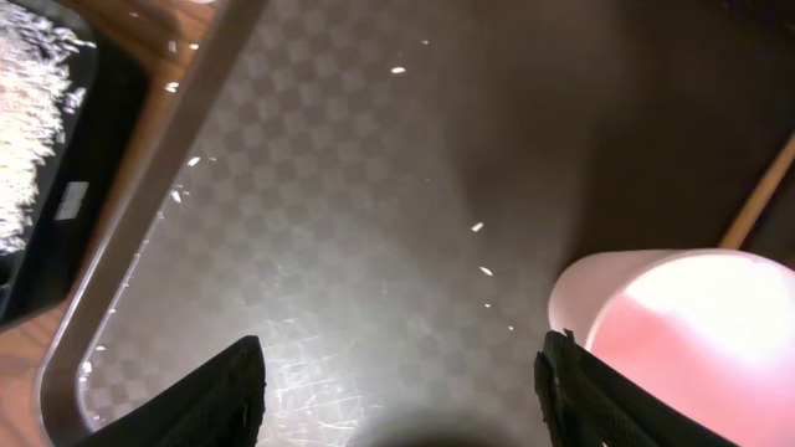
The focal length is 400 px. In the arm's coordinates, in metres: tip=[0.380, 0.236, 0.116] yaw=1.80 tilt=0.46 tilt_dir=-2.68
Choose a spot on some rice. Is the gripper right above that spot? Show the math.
Rice: pixel (37, 45)
Where the gripper would land: (420, 290)
Offset right in the image ≈ -0.227 m
Offset up in the image ≈ 0.141 m
Image right, in the arm's axes = (cos(yaw), sin(yaw)) = (cos(1.80), sin(1.80)) = (-0.227, 0.974)
Image up, in the arm's axes = (-sin(yaw), cos(yaw)) = (-0.974, -0.227)
Move = offset right × image right + offset up × image up = -0.227 × (-0.227, 0.974) + 0.141 × (-0.974, -0.227) = (-0.086, -0.253) m
Target = tip + move = (0.380, 0.236) + (-0.086, -0.253) = (0.294, -0.017) m
Distance to move = √((-0.086)² + (-0.253)²) = 0.267 m
Lined up (within 0.02 m)? 0.267 ≥ 0.02, so no
